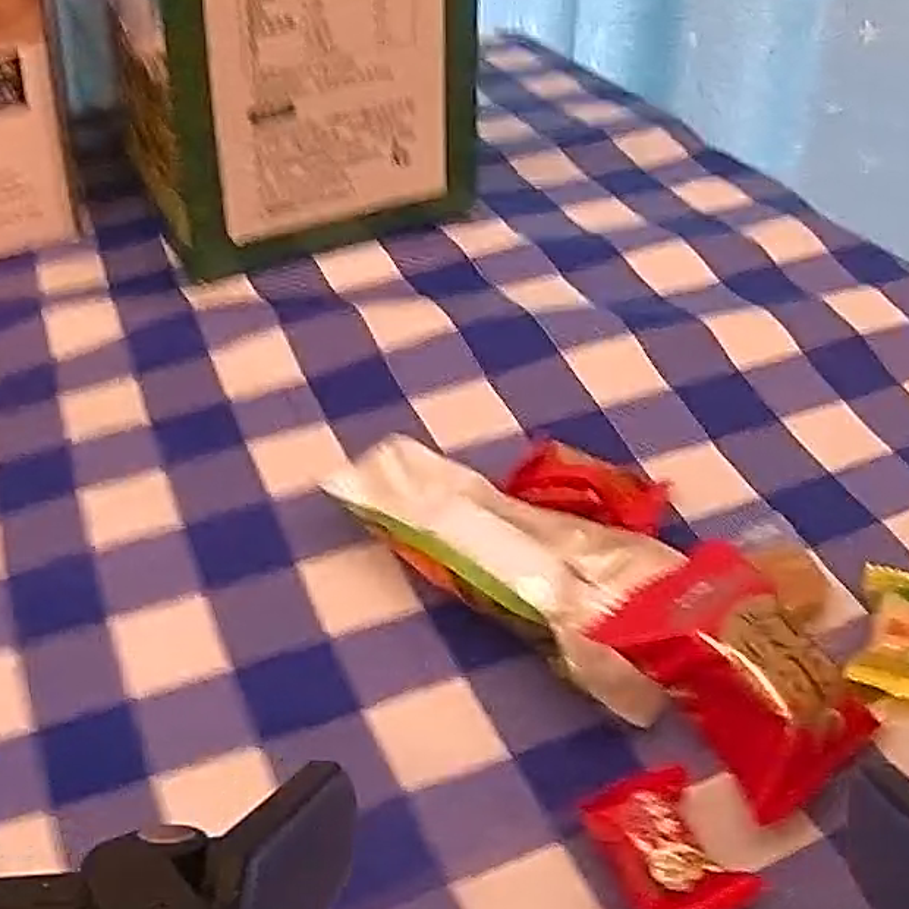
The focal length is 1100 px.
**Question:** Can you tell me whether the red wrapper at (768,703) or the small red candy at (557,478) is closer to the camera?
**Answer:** the red wrapper

